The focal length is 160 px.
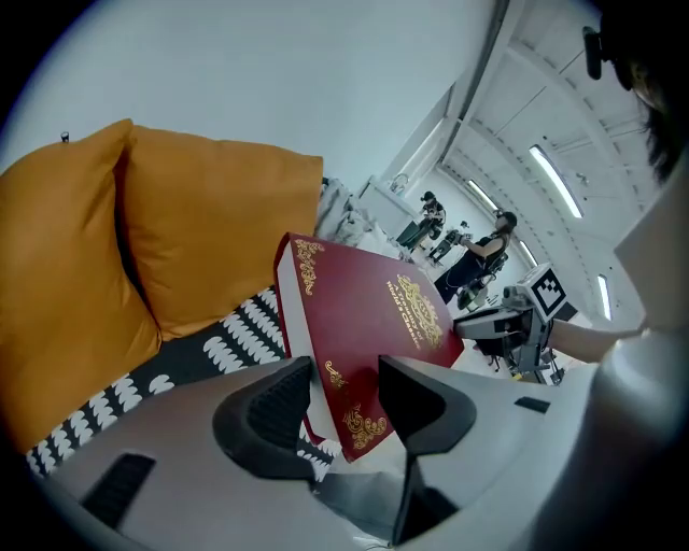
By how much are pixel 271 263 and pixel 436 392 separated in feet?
1.383

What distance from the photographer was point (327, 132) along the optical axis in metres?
0.496

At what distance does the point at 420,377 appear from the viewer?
0.215 feet

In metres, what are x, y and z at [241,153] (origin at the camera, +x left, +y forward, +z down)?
(0.185, 0.225, -0.228)

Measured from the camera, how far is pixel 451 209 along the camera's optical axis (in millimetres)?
4126

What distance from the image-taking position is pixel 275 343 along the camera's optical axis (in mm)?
363

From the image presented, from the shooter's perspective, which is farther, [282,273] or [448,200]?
[448,200]

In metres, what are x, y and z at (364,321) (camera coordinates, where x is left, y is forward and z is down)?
(-0.015, 0.113, 0.031)

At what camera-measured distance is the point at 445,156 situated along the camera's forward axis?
11.328 feet

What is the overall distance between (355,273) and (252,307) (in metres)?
0.376

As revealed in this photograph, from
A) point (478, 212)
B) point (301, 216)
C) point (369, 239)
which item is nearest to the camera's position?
point (301, 216)

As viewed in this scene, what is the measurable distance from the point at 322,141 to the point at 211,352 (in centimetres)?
74.5

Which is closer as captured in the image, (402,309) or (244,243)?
(402,309)

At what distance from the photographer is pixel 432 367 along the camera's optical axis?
0.073 meters

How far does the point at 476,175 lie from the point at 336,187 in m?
5.020

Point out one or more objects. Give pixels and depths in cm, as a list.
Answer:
- book (367, 307): 11.9 cm

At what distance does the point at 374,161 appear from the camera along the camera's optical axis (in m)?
1.012

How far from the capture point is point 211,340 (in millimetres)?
276
